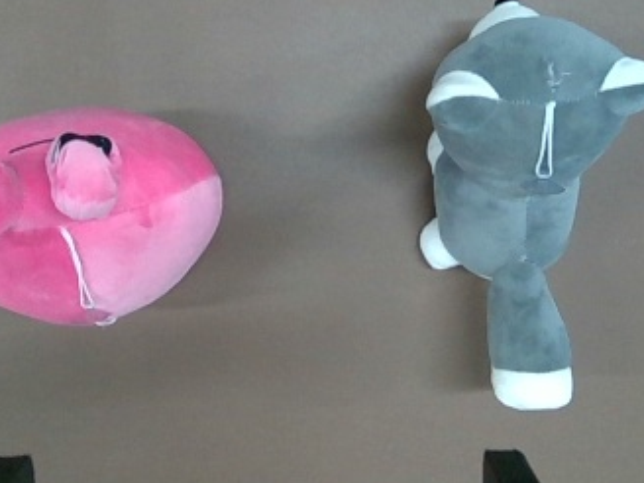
Which is the more distant of the pink toy at (79, 216) and point (395, 24)? Answer in a sentence. Answer: My answer is point (395, 24).
Is point (442, 16) at less than 0.3 m from the camera? Reply YES or NO. Answer: NO
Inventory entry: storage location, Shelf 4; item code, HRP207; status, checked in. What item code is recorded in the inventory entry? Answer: The recorded item code is HRP207.
Which one's nearer, the husky at (525, 179) or point (187, 124)? Answer in a sentence. Answer: The husky at (525, 179) is closer to the camera.
How far away does point (144, 289) sit from the point where this was shot in m? Tell me briefly. Answer: Around 0.50 m.
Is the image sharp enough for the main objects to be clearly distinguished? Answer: Yes, the main objects are clearly distinguishable, although the image is slightly soft.
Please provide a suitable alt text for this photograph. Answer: A pink plush toy and a grey and white plush toy lie apart on a plain brownish surface.
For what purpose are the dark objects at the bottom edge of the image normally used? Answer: Gripping and holding objects
